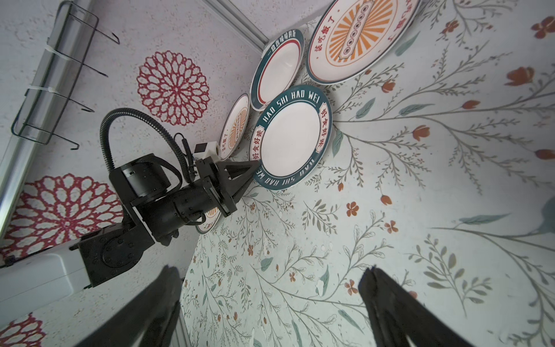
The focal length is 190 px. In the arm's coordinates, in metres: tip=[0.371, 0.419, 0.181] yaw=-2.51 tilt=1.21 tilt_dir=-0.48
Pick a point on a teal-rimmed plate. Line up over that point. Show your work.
Teal-rimmed plate: at (290, 140)
Spot straight below the gripper: (397, 282)
Gap right in the image ≈ -0.111 m
Gap up in the image ≈ 0.215 m
Image right, in the arm's axes = (cos(yaw), sin(yaw)) = (cos(-2.51), sin(-2.51)) = (-0.807, -0.590)
Image up, in the arm's axes = (-sin(yaw), cos(yaw)) = (0.590, -0.807)
Move = gap right * image right + gap up * image up = -0.111 * (-0.807, -0.590) + 0.215 * (0.590, -0.807) = (0.216, -0.108) m
Goal = tip + move = (0.371, 0.419) + (0.216, -0.108) = (0.587, 0.311) m
Distance to move = sqrt(0.216^2 + (-0.108)^2) = 0.241 m
Lined up already (within 0.02 m)? 0.241 >= 0.02, so no
